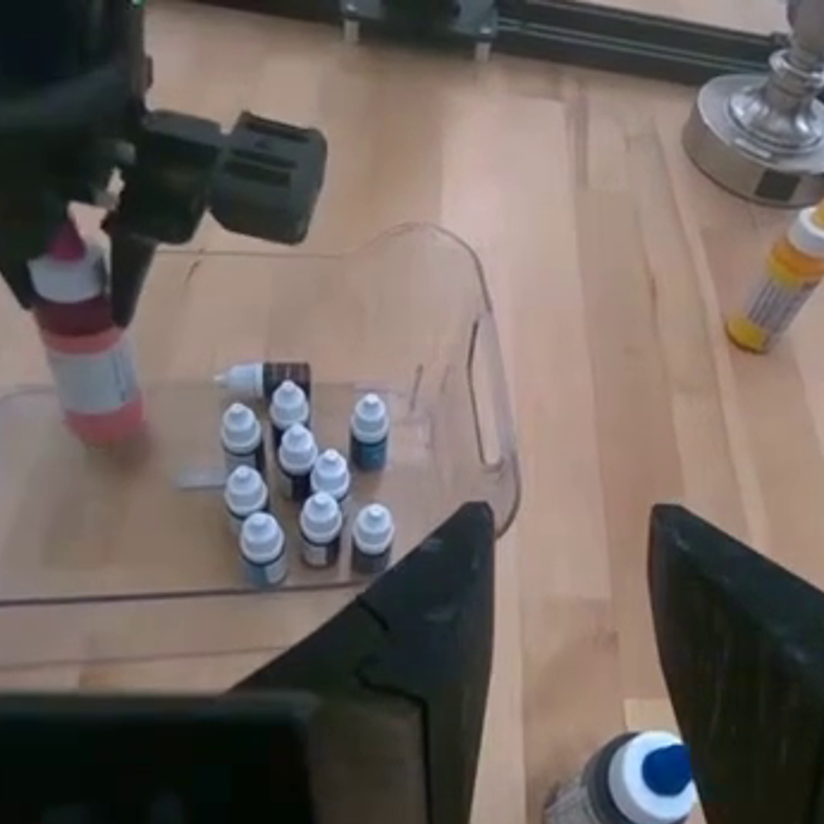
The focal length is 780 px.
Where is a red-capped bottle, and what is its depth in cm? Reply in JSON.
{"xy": [87, 345], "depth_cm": 32.4}
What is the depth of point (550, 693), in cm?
34.6
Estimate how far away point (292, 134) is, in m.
0.26
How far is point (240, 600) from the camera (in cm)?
34.4
